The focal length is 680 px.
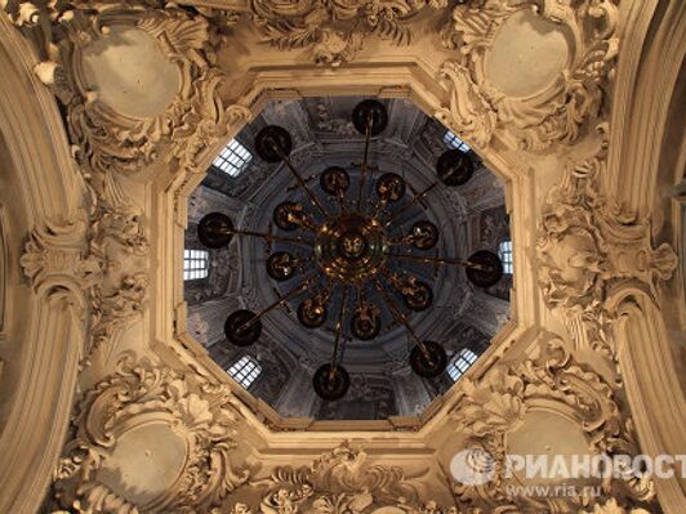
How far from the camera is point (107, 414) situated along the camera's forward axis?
9075mm

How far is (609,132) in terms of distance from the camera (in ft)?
27.7

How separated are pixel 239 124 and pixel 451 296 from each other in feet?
31.1

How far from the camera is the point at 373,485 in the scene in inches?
383

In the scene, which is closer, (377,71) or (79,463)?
(79,463)

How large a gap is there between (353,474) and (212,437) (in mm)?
2145

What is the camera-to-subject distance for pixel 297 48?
396 inches

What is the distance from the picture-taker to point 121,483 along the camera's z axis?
29.6 ft

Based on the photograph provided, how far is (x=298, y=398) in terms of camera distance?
1688 cm

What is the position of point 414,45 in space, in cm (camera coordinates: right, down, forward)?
(107, -316, 1013)

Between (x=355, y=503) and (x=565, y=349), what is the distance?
3.57 meters

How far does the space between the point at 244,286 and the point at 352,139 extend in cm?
484

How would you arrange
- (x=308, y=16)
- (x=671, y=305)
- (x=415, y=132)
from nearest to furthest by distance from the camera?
(x=671, y=305) → (x=308, y=16) → (x=415, y=132)

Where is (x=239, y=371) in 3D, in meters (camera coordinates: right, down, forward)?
(-2.61, 2.88, 17.03)

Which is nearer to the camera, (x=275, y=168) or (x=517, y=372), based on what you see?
(x=517, y=372)

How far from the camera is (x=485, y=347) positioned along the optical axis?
1658 cm

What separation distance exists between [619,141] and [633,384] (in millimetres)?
2932

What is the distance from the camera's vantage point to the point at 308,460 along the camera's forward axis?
401 inches

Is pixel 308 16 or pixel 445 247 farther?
pixel 445 247

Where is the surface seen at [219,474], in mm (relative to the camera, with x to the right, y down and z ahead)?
(-1762, 3119, 9702)

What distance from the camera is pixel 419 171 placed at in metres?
17.4

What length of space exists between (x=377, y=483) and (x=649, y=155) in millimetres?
5718

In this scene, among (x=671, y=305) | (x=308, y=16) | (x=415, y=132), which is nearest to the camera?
(x=671, y=305)
